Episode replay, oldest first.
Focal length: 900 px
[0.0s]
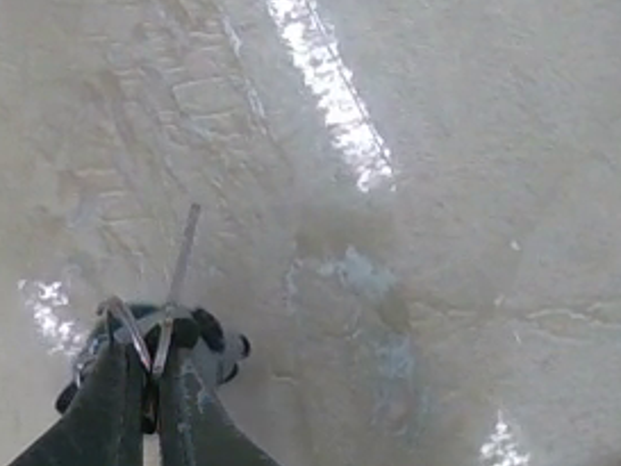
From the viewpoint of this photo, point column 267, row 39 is 21.4 centimeters away.
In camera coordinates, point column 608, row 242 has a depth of 20.0 centimeters.
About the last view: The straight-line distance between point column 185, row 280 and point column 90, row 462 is 11.8 centimeters.
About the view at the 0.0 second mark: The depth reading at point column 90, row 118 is 21.6 centimeters.
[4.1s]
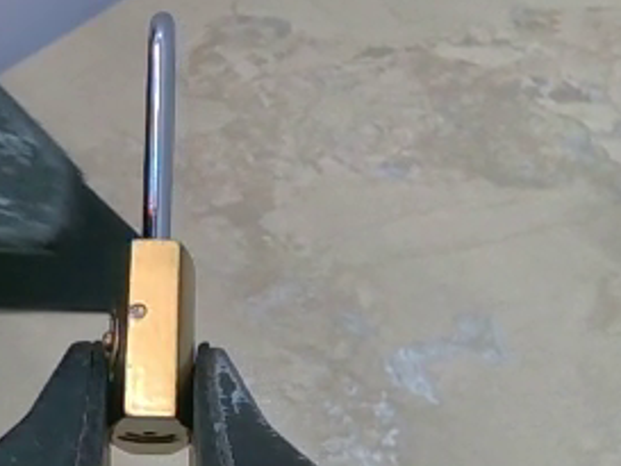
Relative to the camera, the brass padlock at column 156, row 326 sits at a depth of 12.4 centimeters.
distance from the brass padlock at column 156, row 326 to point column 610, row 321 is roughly 35.9 centimeters
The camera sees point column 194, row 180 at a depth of 51.8 centimeters.
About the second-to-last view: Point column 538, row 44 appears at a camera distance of 20.7 centimeters.
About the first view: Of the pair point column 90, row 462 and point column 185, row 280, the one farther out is point column 185, row 280.
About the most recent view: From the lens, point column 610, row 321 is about 44.4 centimeters away.
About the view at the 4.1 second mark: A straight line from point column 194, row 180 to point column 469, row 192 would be 15.2 centimeters long.
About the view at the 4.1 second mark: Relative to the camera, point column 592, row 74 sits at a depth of 54.4 centimeters.
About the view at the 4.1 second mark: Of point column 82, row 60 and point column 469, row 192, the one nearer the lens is point column 469, row 192.
